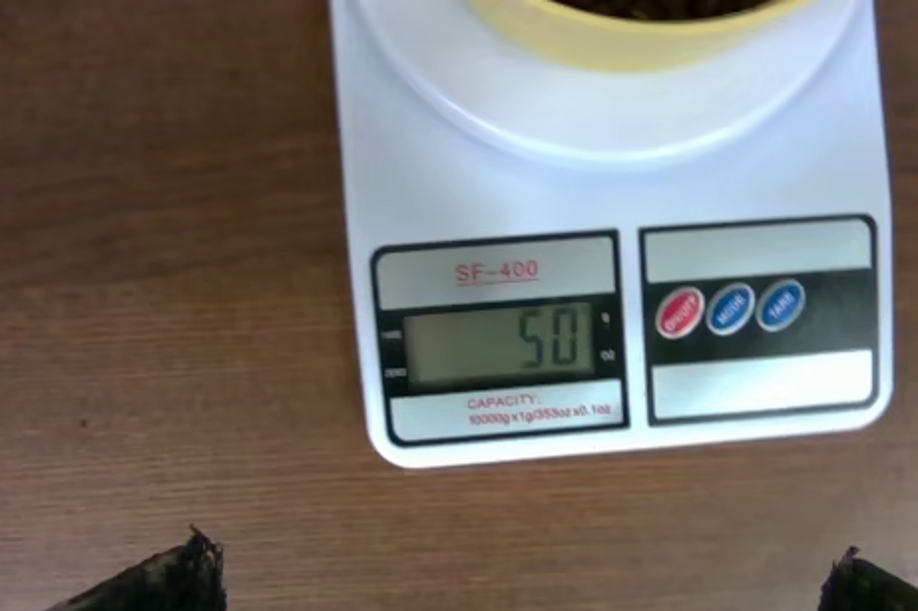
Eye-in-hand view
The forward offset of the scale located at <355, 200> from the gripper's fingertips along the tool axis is 10.6 centimeters.
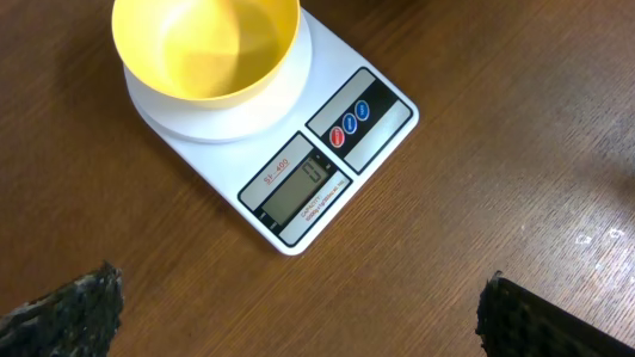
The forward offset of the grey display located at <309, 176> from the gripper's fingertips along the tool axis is 18.2 centimeters.
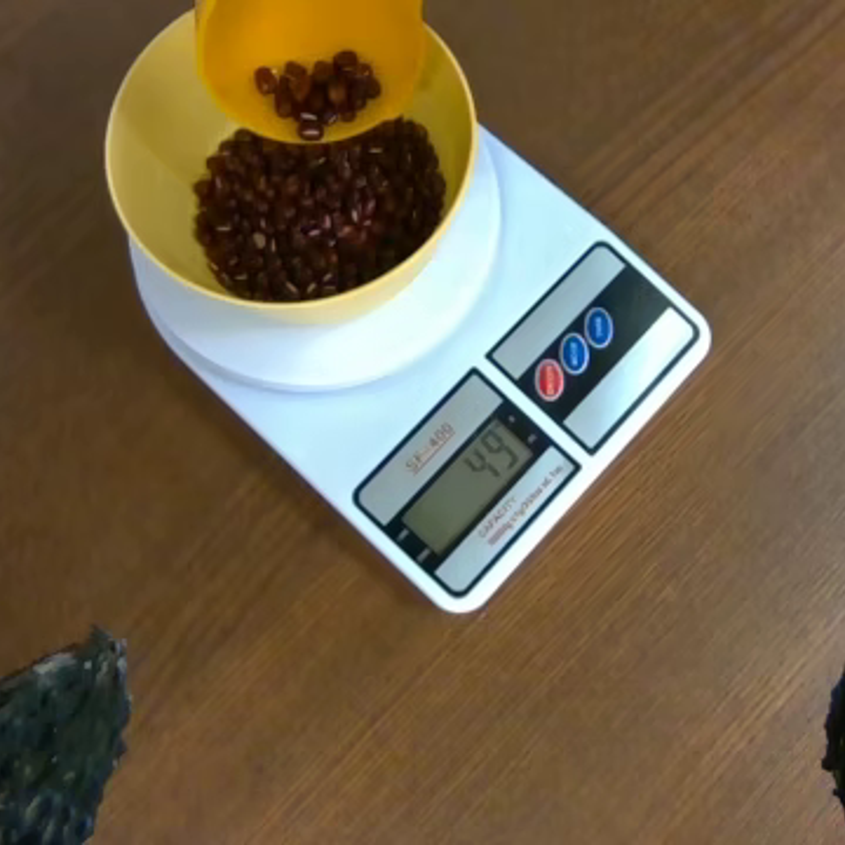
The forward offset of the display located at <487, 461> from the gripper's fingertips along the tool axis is 18.1 centimeters.
